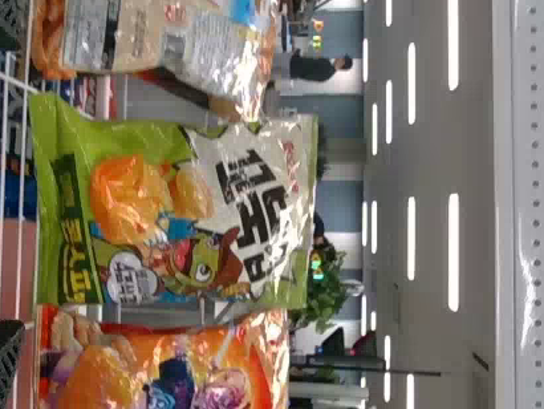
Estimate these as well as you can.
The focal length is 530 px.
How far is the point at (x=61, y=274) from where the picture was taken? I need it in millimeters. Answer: 365
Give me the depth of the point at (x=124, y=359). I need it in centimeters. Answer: 37.0
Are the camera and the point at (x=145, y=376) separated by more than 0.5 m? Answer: No.
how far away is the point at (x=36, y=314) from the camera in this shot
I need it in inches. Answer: 14.3
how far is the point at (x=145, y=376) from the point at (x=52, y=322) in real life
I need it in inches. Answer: 3.0
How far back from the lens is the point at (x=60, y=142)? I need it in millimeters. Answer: 357
